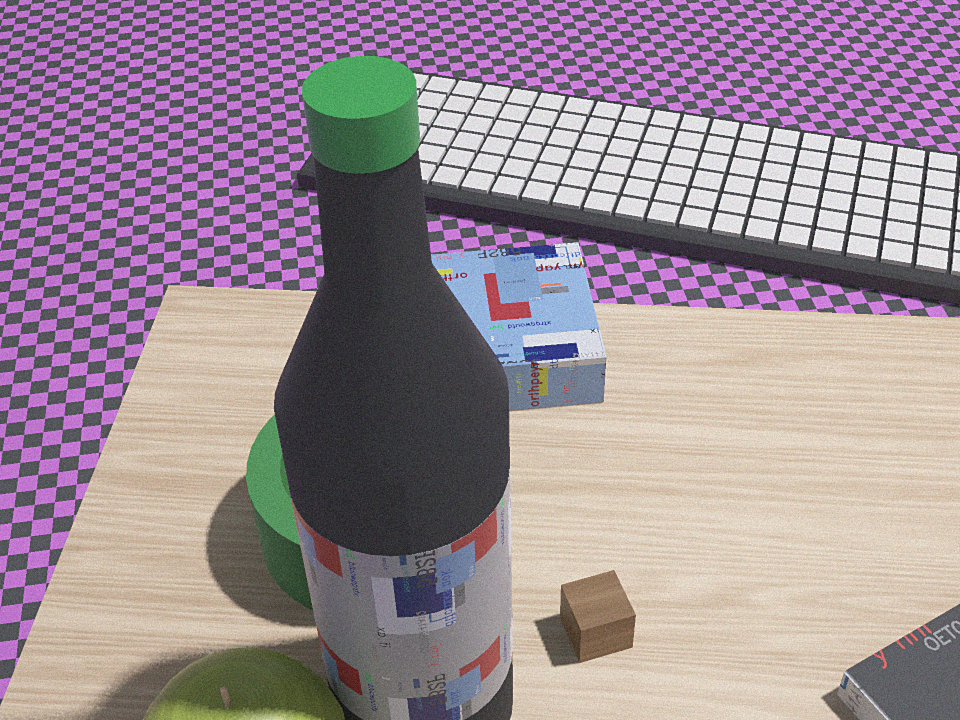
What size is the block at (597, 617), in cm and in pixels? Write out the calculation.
Actual size ≈ 3.3 cm
Endpoints: (586, 578), (608, 653)
Size in pixels = √((608 − 586)² + (653 − 578)²) = 78 px
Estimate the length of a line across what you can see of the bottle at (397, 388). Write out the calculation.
Actual size ≈ 7.4 cm
Endpoints: (275, 391), (507, 386)
Size in pixels = √((507 − 275)² + (391 − 386)²) = 232 px
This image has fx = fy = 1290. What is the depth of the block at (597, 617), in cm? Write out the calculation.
Distance from the camera = focal length × actual size ÷ size in pixels = 1290 × 3.3 ÷ 78 = 54.6 cm
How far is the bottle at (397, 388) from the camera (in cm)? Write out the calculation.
Distance from the camera = focal length × actual size ÷ size in pixels = 1290 × 7.4 ÷ 232 = 41.1 cm
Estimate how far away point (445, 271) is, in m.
0.695
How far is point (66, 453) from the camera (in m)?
0.654
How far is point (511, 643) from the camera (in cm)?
50.8
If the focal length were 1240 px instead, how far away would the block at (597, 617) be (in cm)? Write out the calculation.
Distance from the camera = focal length × actual size ÷ size in pixels = 1240 × 3.3 ÷ 78 = 52.5 cm
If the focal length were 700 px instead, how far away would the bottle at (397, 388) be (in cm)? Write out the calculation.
Distance from the camera = focal length × actual size ÷ size in pixels = 700 × 7.4 ÷ 232 = 22.3 cm
